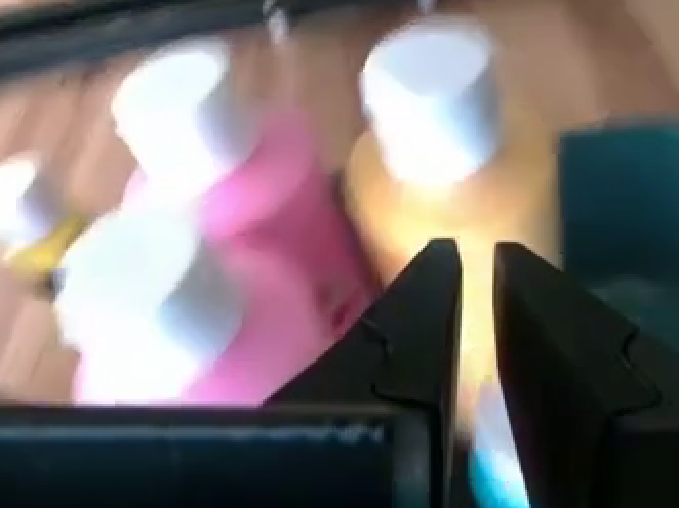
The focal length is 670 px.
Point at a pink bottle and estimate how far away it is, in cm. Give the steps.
Location: (193, 326)
Opposite edges: (56, 305), (314, 309)
Apparent span = √((314 − 56)² + (309 − 305)²) = 258 px
Real span ≈ 4.7 cm
Distance = focal length × real span / apparent span = 670 × 4.7 / 258 = 12.2 cm
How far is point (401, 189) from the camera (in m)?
0.144
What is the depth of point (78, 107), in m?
0.452
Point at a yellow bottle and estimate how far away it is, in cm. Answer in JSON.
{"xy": [454, 158], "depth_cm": 13.7}
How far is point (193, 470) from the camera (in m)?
0.034
